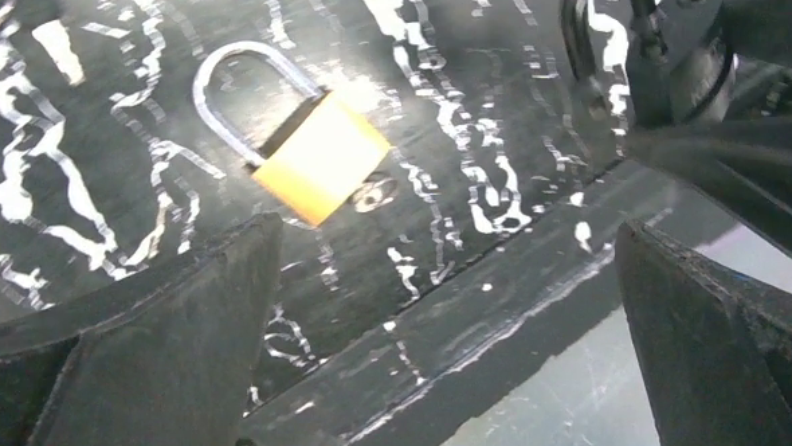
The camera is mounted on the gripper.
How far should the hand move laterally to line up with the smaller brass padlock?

Lining my fingers up with the smaller brass padlock takes a sideways move of 72mm to the left.

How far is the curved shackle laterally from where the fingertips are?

The TCP must translate sideways to align with the curved shackle, by 112mm to the left.

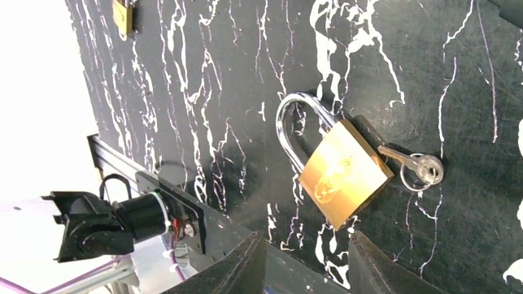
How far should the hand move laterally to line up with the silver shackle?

Lining my fingers up with the silver shackle takes a sideways move of 3mm to the right.

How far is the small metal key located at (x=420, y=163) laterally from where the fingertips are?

The TCP must translate sideways to align with the small metal key located at (x=420, y=163), by 73mm to the right.

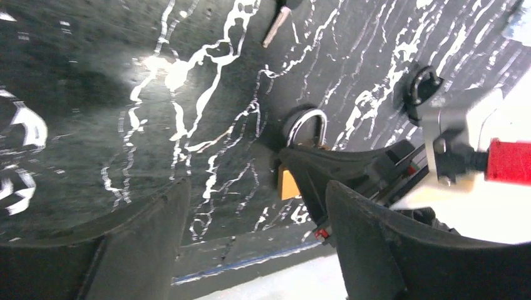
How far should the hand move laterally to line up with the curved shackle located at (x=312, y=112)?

Lining my fingers up with the curved shackle located at (x=312, y=112) takes a sideways move of 54mm to the right.

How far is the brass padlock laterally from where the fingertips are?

The TCP must translate sideways to align with the brass padlock, by 35mm to the right.

